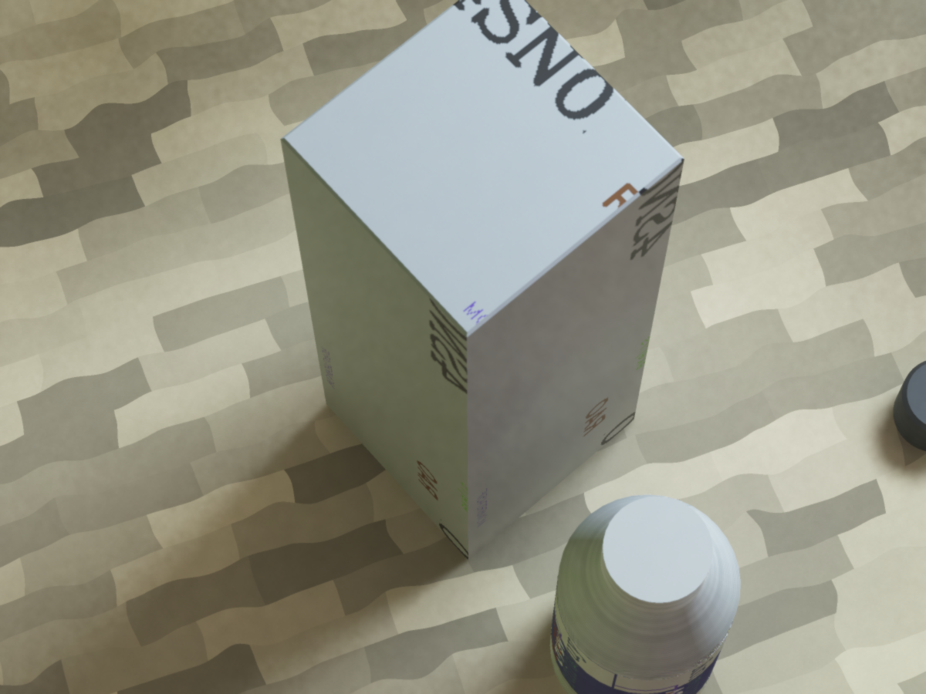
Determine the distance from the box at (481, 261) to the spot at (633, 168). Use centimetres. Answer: 4.5
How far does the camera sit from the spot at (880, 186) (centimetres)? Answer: 82.1
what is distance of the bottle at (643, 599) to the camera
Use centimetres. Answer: 65.5
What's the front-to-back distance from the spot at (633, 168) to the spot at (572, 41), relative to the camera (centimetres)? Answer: 24.0
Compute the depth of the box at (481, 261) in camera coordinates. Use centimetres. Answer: 59.2
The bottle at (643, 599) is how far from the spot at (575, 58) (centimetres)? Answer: 14.9
